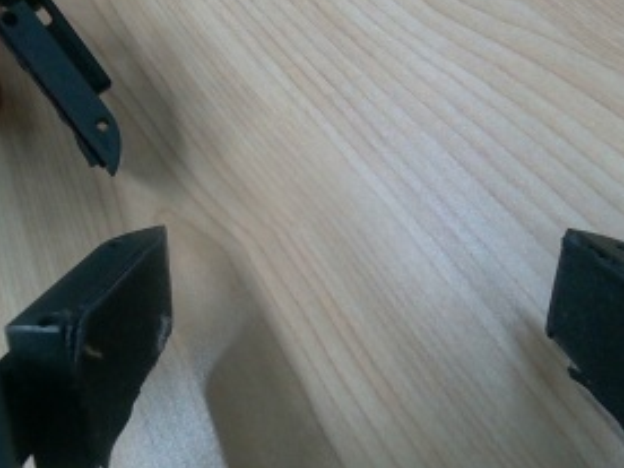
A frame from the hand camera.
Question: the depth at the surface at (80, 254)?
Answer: Roughly 0.133 m from the viewpoint.

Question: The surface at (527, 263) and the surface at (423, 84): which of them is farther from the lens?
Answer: The surface at (423, 84), I'd say.

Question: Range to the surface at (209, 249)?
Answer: The camera is 0.128 m from the surface at (209, 249).

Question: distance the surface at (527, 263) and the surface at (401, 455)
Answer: That's roughly 0.052 m.

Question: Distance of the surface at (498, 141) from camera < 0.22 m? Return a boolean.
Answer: true

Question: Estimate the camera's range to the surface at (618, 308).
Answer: It's 0.073 m away.

